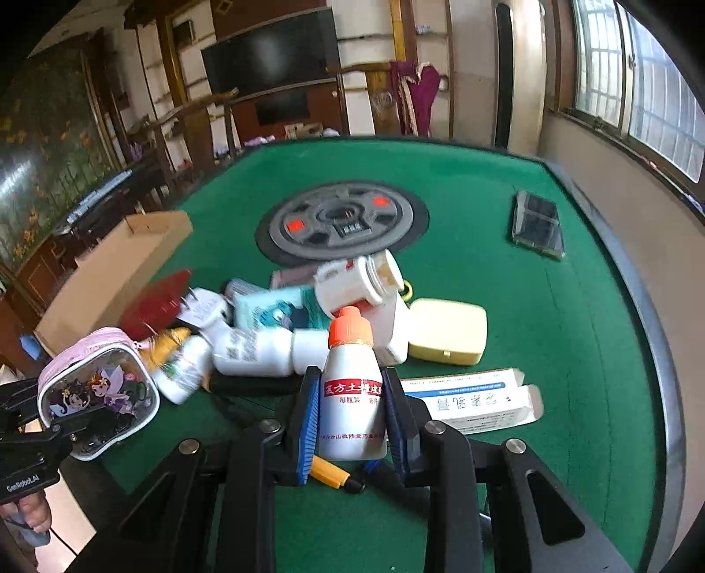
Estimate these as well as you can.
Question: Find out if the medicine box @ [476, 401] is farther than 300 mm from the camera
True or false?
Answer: false

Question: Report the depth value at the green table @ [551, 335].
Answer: It's roughly 19 cm from the lens.

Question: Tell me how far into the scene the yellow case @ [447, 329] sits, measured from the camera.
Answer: Somewhere near 19 cm.

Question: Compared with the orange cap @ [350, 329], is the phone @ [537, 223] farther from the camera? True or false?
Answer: true

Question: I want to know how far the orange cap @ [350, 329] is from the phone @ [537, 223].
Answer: About 34 cm.

